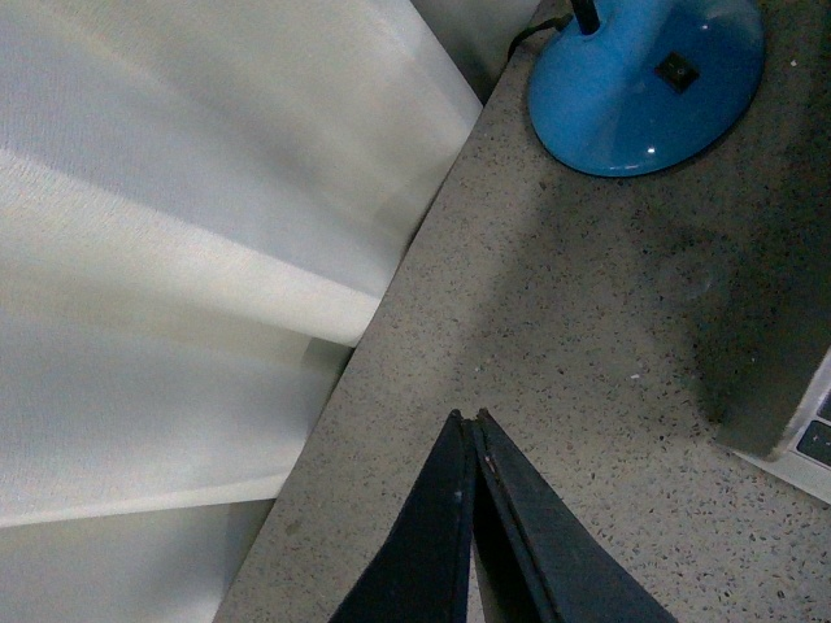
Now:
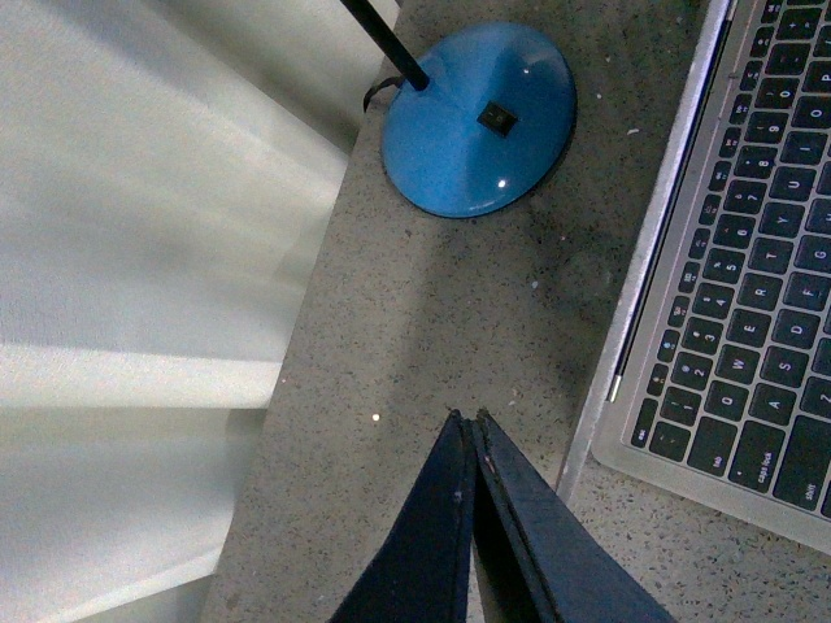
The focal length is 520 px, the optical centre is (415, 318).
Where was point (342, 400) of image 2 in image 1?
[441, 346]
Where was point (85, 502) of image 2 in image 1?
[180, 397]
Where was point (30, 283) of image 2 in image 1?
[180, 159]
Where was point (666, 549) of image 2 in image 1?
[797, 559]
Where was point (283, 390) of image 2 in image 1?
[378, 327]
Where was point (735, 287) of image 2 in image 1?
out of view
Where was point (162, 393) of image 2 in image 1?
[272, 303]
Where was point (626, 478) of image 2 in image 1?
[760, 475]
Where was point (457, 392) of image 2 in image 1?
[574, 357]
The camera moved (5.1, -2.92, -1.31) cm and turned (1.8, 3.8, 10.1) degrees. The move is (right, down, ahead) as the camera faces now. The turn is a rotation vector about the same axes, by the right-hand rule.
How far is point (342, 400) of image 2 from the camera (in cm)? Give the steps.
Match in image 1: (441, 346)
Lens distortion: small
Corrected for the turn = (441, 346) rotated by (-1.8, -3.8, -10.1) degrees = (413, 360)
Shift in x = 413 - 342 = 71 px
Pixels from centre = 413 - 415 = -2 px
Depth = (focal length × move right - pixels from centre × move ahead) / shift = (520 × 5.1 - (-2) × (-1.31)) / 71 = (2652 - 2.62) / 71 = 2649.38 / 71 = 37.3 cm
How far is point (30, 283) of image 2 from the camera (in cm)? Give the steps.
Match in image 1: (180, 159)
Lens distortion: small
Corrected for the turn = (180, 159) rotated by (-1.8, -3.8, -10.1) degrees = (116, 219)
Shift in x = 116 - 30 = 86 px
Pixels from centre = 116 - 415 = -299 px
Depth = (focal length × move right - pixels from centre × move ahead) / shift = (520 × 5.1 - (-299) × (-1.31)) / 86 = (2652 - 391.69) / 86 = 2260.31 / 86 = 26.3 cm
